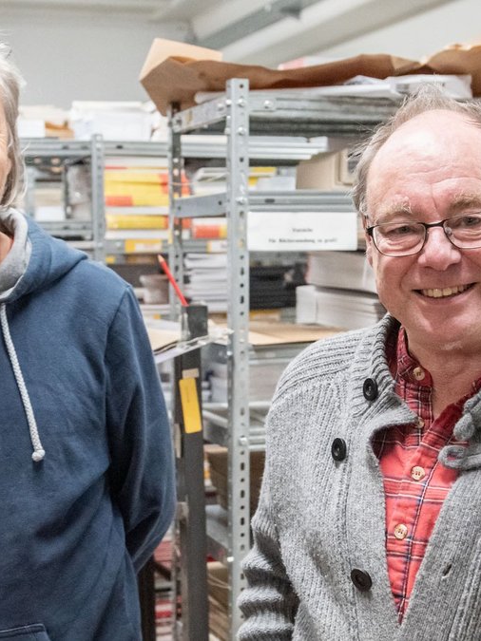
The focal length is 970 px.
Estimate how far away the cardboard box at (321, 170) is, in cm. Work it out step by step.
Edge pixels: (296, 170), (353, 170)
Actual span: about 15.1 cm
Span in the image = 353 - 296 = 57 px
Depth = focal length * actual span / span in the image = 970 * 15.1 / 57 = 257.0 cm
